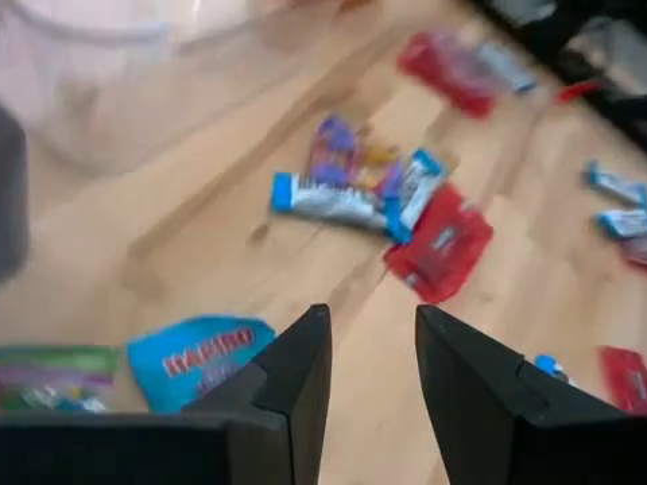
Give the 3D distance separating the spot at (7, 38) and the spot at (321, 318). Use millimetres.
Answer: 313 mm
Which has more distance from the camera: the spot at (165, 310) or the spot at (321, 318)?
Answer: the spot at (165, 310)
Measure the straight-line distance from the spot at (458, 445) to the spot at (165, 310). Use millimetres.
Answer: 198 mm
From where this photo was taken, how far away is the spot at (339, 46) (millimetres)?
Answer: 416 mm
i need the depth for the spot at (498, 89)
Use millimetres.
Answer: 492 mm
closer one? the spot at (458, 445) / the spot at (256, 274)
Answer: the spot at (458, 445)
